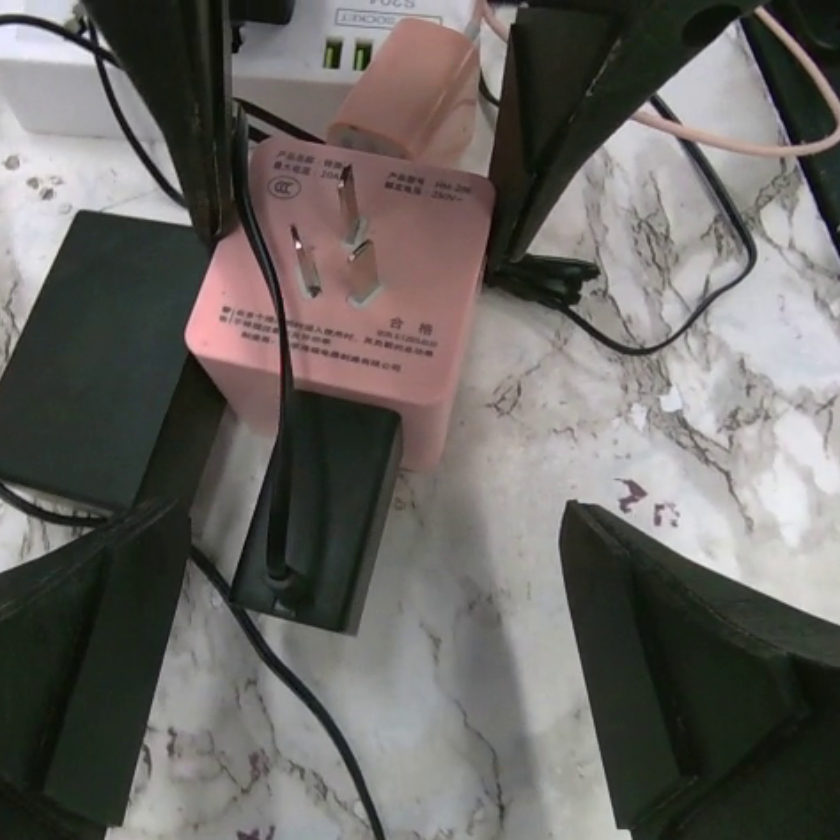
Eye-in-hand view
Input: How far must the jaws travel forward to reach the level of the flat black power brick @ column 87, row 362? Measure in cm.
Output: About 3.4 centimeters
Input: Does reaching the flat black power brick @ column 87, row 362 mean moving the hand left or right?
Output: Left
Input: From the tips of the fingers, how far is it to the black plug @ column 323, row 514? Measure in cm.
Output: About 1.1 centimeters
